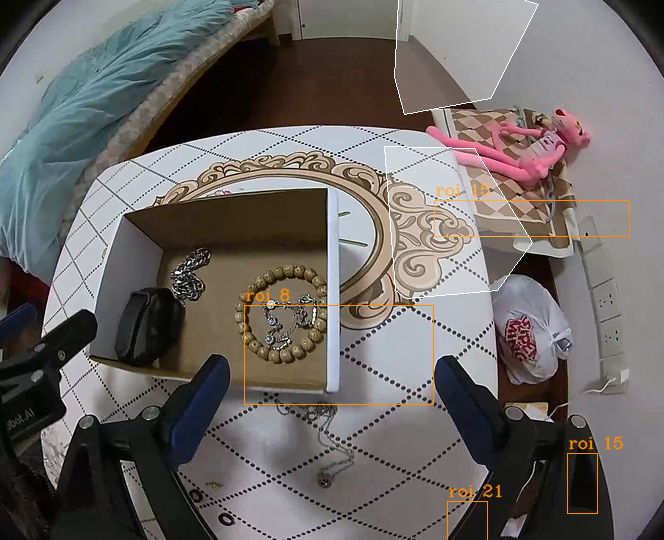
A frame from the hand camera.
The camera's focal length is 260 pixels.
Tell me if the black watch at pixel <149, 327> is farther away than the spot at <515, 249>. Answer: no
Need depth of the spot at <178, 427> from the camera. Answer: About 59 mm.
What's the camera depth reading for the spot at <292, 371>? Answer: 181 mm, roughly.
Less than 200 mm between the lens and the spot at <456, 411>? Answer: yes
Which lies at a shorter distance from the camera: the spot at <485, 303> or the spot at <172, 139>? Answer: The spot at <485, 303>.
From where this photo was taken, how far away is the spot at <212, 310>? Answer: Depth: 201 mm.
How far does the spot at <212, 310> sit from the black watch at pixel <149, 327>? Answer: Roughly 58 mm in a straight line.
